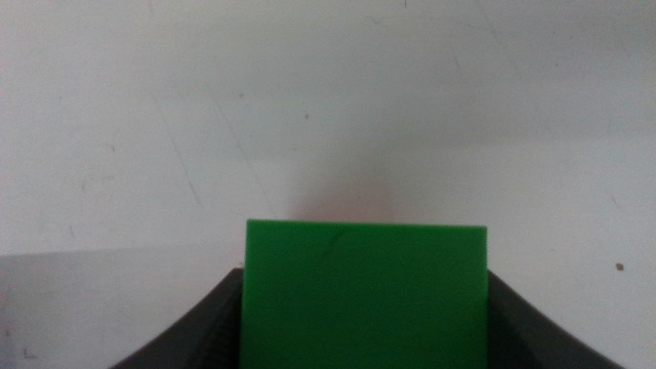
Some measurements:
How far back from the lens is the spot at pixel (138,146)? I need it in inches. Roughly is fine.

The spot at pixel (138,146) sits about 8 in away.

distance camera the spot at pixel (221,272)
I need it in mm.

Maybe 185 mm.

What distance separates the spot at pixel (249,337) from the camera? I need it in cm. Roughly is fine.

Approximately 10 cm.

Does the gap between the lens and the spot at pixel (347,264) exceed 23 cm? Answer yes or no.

No

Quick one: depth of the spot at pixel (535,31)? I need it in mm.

216 mm from the camera.

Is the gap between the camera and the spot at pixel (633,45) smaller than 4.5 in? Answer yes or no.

No

